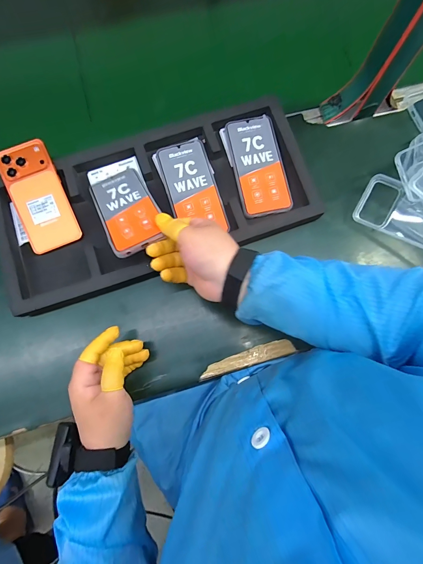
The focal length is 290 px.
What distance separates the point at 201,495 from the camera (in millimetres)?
259

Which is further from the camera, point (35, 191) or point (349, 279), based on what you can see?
point (35, 191)

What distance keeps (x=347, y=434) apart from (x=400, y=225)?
1.316 feet

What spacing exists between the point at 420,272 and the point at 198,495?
1.018ft

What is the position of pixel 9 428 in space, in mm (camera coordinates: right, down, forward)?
(-288, 209, 419)

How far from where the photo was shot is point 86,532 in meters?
0.302

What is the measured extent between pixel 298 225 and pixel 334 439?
328 millimetres

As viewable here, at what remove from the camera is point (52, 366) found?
1.416 feet

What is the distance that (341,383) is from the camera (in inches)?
9.91

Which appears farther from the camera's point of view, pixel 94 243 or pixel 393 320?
pixel 94 243

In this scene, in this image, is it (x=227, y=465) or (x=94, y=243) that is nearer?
(x=227, y=465)

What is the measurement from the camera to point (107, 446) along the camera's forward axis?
1.118ft

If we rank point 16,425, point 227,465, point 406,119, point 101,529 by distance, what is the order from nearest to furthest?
point 227,465, point 101,529, point 16,425, point 406,119

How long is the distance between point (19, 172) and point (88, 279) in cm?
19.8

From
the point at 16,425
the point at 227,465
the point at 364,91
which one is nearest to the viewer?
the point at 227,465

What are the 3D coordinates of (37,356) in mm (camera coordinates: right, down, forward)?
(-259, 111, 437)

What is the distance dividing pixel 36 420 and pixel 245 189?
45.8 centimetres

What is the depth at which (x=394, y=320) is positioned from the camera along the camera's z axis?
0.956 ft

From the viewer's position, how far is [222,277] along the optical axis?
1.108ft

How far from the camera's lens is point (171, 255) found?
0.395 m

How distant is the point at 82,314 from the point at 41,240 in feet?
0.418

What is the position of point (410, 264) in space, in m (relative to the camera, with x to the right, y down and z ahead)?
(0.336, -0.030, 0.497)

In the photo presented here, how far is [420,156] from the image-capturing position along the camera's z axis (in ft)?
1.636
